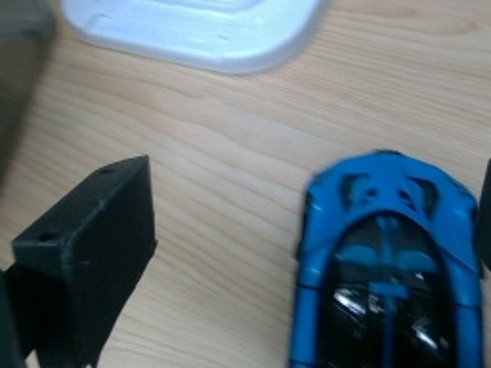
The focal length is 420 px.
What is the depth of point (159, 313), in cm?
17.6
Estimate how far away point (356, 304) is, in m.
0.14
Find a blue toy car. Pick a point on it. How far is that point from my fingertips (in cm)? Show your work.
Where the fingertips would meet: pixel (305, 185), depth ≈ 11.2 cm
Blue toy car: pixel (386, 309), depth ≈ 13.7 cm
Ahead = object depth − fingertip depth = 13.7 − 11.2 = 2.5 cm
Right of the fingertips ≈ 2.9 cm
Down from the fingertips ≈ 4.3 cm
Total distance = √(ahead² + right² + down²) = √(2.5² + 2.9² + 4.3²) = 5.8 cm
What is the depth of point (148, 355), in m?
0.17
